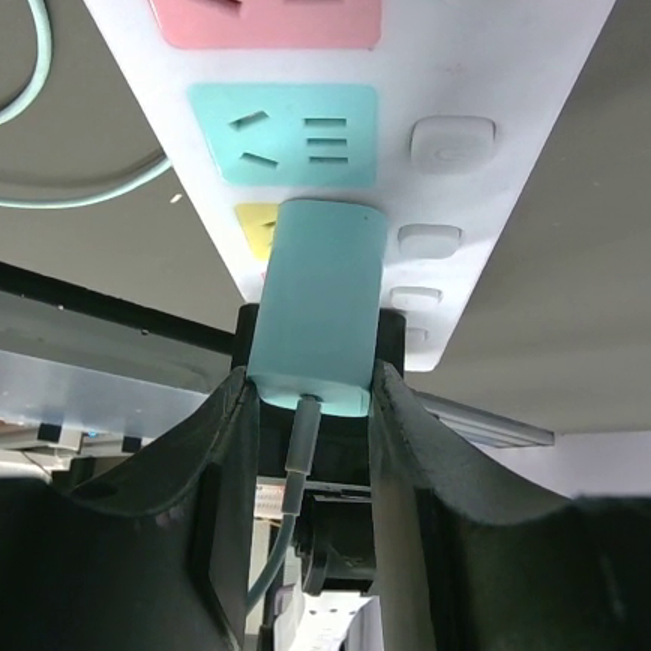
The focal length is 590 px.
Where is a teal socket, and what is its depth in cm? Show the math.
Position in the image: (276, 135)
Endpoints: (206, 135), (375, 135)
Apparent size = 375 - 206 = 169 px
Actual size ~ 3.3 cm
Distance = focal length * actual size / apparent size = 590 * 3.3 / 169 = 11.5 cm
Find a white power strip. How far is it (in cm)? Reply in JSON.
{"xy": [492, 20], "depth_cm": 8.3}
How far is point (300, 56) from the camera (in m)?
0.09
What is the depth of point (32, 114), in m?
0.16
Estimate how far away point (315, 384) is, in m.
0.13
